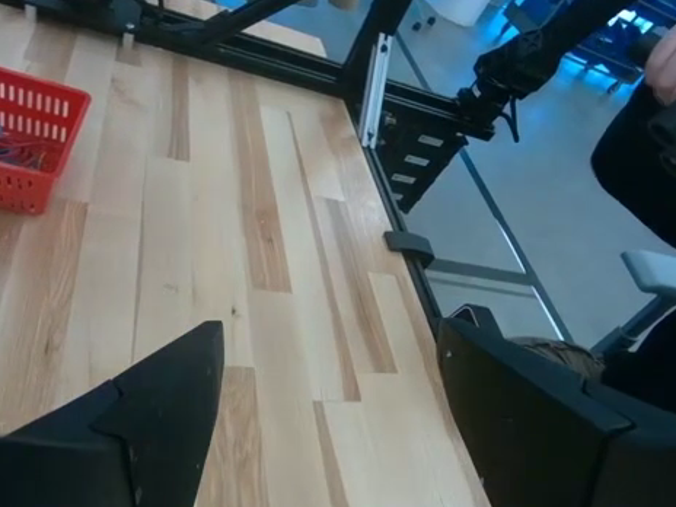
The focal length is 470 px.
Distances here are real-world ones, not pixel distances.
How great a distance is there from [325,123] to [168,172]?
0.26m

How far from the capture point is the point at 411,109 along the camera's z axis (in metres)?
0.75

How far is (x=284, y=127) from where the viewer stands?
592 mm

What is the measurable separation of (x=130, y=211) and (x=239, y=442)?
21.7 cm

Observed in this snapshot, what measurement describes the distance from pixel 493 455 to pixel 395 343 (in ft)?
1.16

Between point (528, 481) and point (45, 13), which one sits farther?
point (45, 13)

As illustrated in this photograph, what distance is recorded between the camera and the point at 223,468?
0.973 ft

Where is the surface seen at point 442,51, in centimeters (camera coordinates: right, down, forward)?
(78.9, -154.8, 370.7)

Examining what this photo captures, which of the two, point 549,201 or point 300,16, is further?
point 549,201

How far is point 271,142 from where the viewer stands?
1.830ft

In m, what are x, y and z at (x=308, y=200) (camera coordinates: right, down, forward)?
(-0.034, -0.058, 0.516)

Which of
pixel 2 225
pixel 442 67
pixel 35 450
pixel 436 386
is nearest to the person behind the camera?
pixel 35 450

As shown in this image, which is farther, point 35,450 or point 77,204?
point 77,204

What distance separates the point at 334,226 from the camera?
0.51 metres

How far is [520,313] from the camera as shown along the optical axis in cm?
203.9

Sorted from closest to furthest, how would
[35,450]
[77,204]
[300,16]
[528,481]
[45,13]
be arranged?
[35,450] → [528,481] → [77,204] → [45,13] → [300,16]

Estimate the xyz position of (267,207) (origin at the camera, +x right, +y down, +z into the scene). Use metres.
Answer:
(-0.073, -0.047, 0.478)

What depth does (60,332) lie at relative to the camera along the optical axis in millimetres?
303

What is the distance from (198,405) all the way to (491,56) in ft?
2.59

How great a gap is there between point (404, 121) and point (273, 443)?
57.8 cm

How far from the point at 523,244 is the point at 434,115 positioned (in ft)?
6.03

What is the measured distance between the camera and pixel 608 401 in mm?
70

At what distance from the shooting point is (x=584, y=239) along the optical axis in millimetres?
2745
